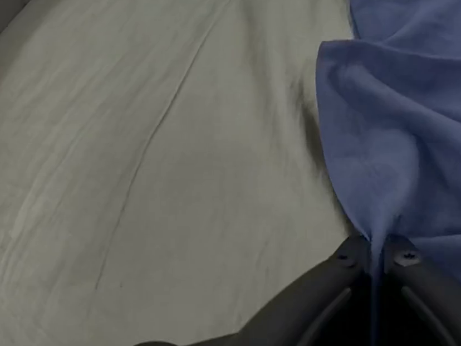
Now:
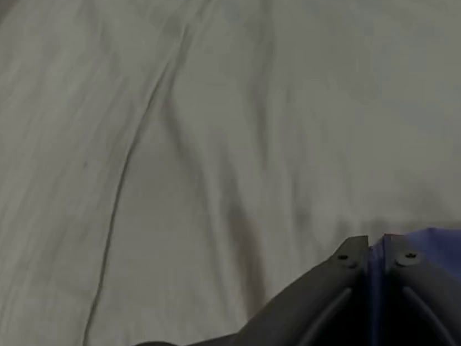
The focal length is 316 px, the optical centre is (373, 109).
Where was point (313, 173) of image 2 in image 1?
[350, 37]
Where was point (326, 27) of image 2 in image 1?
out of view
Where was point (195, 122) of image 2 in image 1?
[264, 12]
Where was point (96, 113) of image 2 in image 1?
[184, 14]
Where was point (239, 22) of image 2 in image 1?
out of view
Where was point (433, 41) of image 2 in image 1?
out of view
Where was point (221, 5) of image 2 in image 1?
out of view
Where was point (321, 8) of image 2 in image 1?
out of view
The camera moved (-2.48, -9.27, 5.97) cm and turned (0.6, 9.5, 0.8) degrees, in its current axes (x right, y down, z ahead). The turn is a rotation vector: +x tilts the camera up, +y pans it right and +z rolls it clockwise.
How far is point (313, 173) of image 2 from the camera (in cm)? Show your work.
Match in image 1: (350, 37)
Lens distortion: small
Without the rotation = (350, 37) rotated by (-0.6, -9.5, -0.8) degrees = (295, 39)
Shift in y = 39 - 173 = -134 px
Pixels from centre = 39 - 109 = -70 px
Depth = (focal length · move down - pixels from centre · move ahead) / shift = (316 · (-9.27) - (-70) · 5.97) / (-134) = (-2929.32 - (-417.9)) / (-134) = -2511.42 / (-134) = 18.7 cm
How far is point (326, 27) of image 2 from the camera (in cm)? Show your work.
Match in image 1: out of view, so can't triangulate
Estimated depth ≈ 27.3 cm
